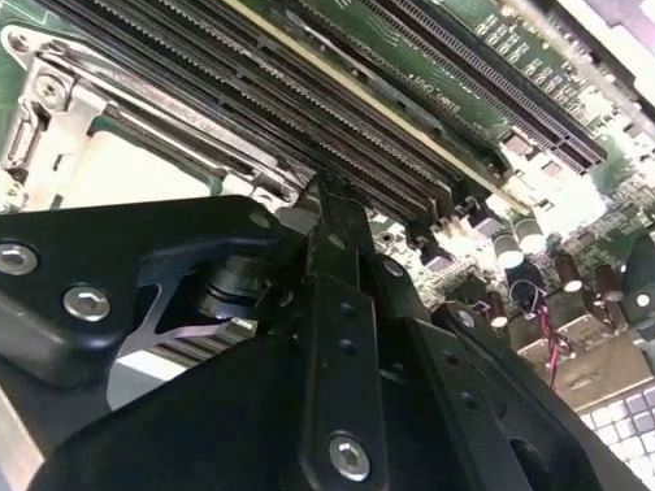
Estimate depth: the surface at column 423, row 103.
14.3 centimetres
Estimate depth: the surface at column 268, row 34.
12.8 centimetres
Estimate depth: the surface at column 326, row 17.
12.7 centimetres
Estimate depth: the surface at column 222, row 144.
15.2 centimetres
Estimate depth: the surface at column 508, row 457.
7.6 centimetres
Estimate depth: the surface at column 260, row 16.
12.5 centimetres
